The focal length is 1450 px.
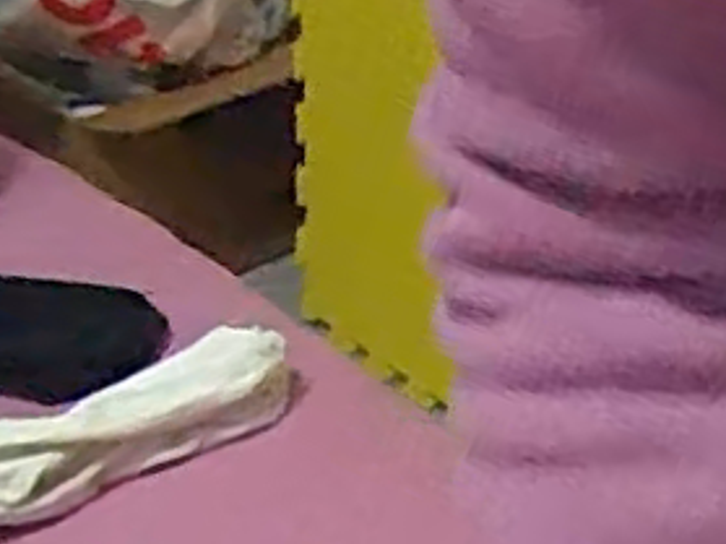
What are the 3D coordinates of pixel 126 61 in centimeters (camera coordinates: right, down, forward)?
(-28.3, -25.2, 171.1)

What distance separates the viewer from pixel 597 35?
0.289 m

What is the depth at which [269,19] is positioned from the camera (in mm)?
1791

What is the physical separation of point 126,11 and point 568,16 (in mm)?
1491

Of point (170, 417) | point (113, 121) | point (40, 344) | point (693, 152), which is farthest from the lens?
point (113, 121)

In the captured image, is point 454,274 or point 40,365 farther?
point 40,365

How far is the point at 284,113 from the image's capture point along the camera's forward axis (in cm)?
176.9

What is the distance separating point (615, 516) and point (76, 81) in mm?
1492

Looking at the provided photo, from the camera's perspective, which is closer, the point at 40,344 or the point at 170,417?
the point at 170,417

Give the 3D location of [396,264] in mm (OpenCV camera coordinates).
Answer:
(40, -10, 1738)

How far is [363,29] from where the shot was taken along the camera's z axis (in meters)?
1.705

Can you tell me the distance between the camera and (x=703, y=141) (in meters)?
0.312

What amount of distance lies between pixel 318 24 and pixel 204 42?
0.543 ft

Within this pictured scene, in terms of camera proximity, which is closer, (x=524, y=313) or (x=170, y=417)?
(x=524, y=313)

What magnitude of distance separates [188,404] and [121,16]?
112.2 centimetres

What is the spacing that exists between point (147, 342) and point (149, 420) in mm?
268

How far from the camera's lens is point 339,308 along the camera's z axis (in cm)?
174.9

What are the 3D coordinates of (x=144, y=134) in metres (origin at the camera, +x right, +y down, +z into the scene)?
(-0.259, -0.163, 1.702)

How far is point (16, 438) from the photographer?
66.6cm

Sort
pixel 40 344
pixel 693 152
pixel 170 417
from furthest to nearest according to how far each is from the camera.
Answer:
pixel 40 344, pixel 170 417, pixel 693 152

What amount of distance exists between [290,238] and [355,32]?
260 mm

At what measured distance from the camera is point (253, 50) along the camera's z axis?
5.803ft

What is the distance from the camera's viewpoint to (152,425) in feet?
2.229
